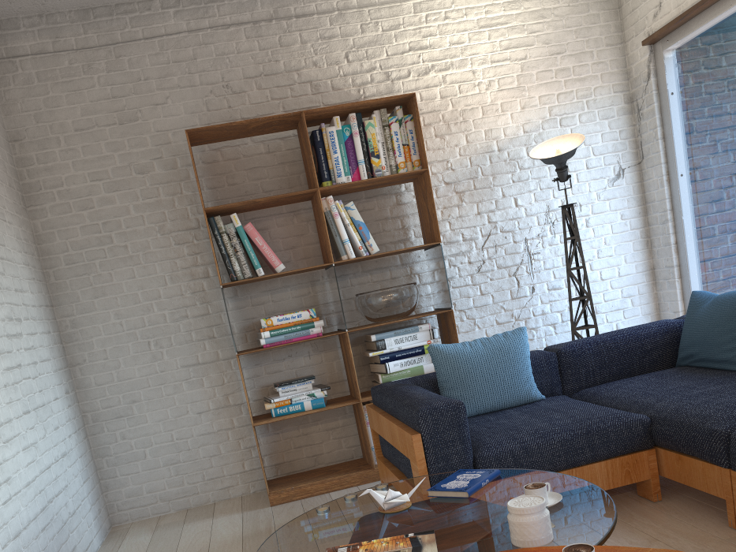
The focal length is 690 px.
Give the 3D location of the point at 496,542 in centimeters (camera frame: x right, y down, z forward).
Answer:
(34, 70, 174)

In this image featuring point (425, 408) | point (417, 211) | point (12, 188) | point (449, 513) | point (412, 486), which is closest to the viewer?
point (449, 513)

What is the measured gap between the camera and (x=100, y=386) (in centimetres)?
417

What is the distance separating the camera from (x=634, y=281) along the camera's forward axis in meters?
4.86

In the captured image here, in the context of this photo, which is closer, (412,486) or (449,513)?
(449,513)

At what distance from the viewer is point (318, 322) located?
4105mm

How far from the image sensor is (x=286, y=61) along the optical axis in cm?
451

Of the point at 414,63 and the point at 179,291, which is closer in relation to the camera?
the point at 179,291

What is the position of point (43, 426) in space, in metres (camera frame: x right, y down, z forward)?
(-1.63, 0.74, 3.34)

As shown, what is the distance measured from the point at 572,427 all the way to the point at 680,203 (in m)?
2.32

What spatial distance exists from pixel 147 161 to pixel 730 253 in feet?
11.6

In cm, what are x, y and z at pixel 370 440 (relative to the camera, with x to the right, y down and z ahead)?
(2, 100, 411)

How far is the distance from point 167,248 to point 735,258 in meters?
3.42

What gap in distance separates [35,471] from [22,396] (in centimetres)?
36

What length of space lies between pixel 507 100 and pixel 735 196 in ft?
4.95

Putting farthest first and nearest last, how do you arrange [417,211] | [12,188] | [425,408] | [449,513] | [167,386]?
[417,211] > [167,386] > [12,188] > [425,408] > [449,513]

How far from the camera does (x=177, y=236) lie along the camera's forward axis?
4.32 meters

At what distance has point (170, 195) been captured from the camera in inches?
170

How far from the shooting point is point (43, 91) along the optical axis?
4.23m

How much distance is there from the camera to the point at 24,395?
3.19 m

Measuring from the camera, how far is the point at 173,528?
3829mm

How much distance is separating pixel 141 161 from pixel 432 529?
318 cm

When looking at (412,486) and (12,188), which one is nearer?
(412,486)
